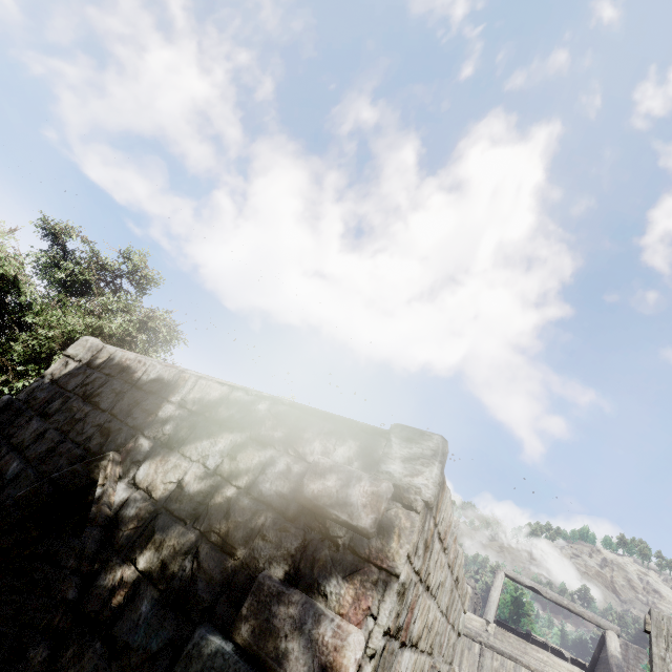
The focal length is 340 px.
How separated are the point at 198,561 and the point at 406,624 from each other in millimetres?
1597

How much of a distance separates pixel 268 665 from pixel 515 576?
22.2m

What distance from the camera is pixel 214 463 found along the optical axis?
307 centimetres

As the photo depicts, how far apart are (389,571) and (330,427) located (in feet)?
3.78

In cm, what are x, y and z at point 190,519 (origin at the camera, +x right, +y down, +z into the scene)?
(-120, 151, 276)

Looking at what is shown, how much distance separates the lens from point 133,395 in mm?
4145

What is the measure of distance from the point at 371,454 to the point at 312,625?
44.0 inches

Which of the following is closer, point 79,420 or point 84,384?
point 79,420

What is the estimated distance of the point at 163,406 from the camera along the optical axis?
3832 millimetres

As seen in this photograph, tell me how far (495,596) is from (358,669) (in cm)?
1925

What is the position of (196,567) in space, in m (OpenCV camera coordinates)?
(-1.03, 1.71, 2.48)

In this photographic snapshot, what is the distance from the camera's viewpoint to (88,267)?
31.7 ft

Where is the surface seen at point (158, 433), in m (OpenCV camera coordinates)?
(-1.89, 1.03, 3.57)

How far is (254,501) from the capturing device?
106 inches

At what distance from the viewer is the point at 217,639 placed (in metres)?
2.08

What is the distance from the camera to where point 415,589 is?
2531 mm

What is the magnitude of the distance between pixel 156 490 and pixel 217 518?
773mm

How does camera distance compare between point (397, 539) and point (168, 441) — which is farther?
point (168, 441)

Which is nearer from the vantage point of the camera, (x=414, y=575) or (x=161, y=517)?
(x=414, y=575)

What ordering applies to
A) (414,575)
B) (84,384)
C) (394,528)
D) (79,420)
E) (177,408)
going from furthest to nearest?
(84,384), (79,420), (177,408), (414,575), (394,528)

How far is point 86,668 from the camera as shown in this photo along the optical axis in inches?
88.2

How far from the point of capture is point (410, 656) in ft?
8.87

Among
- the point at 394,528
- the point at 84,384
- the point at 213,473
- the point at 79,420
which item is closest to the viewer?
the point at 394,528
